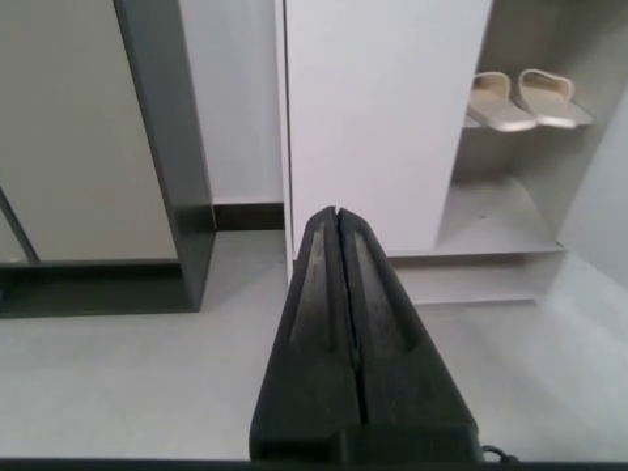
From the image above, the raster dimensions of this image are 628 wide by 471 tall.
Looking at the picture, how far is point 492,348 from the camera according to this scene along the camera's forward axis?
781mm

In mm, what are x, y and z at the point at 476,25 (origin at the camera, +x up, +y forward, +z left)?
(253, 532, -195)

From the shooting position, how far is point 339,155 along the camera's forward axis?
0.63 metres

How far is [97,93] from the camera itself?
1.811 feet

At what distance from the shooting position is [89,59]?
526 millimetres

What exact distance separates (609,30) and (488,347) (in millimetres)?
527

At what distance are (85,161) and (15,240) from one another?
0.706 feet

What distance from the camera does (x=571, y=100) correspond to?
71.9cm

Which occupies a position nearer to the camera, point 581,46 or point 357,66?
point 357,66

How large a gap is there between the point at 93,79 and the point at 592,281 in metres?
0.93

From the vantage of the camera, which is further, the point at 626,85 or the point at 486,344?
the point at 486,344

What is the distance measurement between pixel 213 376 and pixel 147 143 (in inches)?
15.61

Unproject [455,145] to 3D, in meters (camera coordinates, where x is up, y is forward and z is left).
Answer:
(0.129, 0.631, -0.202)

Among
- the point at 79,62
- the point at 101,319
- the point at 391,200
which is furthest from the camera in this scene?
the point at 101,319

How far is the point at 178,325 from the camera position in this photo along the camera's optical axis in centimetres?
81.2

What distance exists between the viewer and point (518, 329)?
0.81 m

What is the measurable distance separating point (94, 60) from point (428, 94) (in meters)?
0.42

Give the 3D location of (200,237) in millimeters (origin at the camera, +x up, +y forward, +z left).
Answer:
(-4, 852, 225)

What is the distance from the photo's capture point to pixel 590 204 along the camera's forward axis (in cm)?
69.2

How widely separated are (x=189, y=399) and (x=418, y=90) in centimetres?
58.6

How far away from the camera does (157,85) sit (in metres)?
0.61

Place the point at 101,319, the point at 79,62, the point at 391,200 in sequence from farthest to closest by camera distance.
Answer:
1. the point at 101,319
2. the point at 391,200
3. the point at 79,62

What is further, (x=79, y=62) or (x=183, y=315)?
(x=183, y=315)
